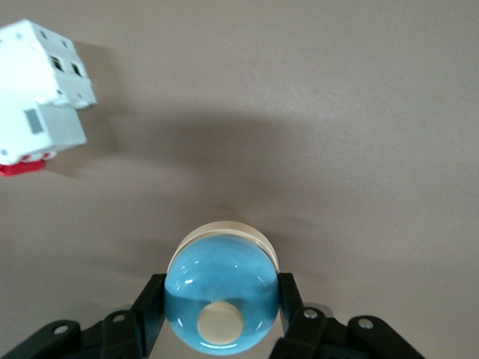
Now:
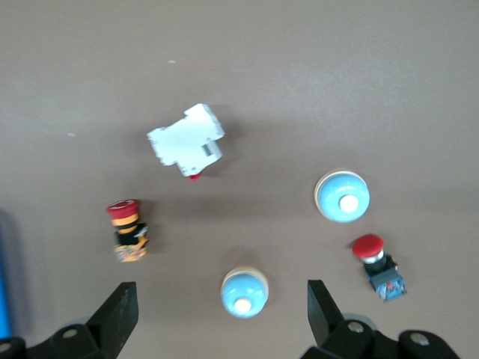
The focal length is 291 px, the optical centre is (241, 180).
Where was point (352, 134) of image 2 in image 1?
[324, 152]
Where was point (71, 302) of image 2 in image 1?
out of view
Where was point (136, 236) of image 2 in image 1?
out of view
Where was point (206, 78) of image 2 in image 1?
out of view
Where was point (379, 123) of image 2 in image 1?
[374, 142]
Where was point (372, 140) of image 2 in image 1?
[356, 171]
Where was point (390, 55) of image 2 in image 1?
[421, 20]
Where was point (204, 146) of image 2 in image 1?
[29, 113]
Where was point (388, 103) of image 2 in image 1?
[398, 110]
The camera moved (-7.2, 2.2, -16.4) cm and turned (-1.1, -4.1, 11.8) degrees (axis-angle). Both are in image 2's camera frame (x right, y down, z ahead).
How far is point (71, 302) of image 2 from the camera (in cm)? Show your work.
In image 1: out of view, so can't triangulate
Depth ≈ 44.3 cm
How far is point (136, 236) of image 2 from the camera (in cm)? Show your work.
In image 1: out of view, so can't triangulate
Depth ≈ 37.7 cm
